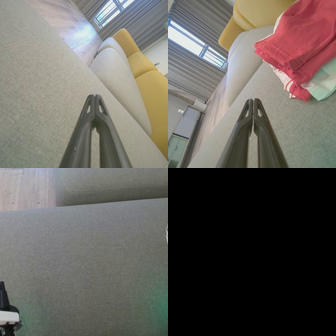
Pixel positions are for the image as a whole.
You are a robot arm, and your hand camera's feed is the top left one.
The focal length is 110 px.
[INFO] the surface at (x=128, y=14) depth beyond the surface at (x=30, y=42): 2.810 m
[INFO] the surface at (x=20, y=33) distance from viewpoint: 0.232 m
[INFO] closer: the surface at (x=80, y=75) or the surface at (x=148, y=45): the surface at (x=80, y=75)
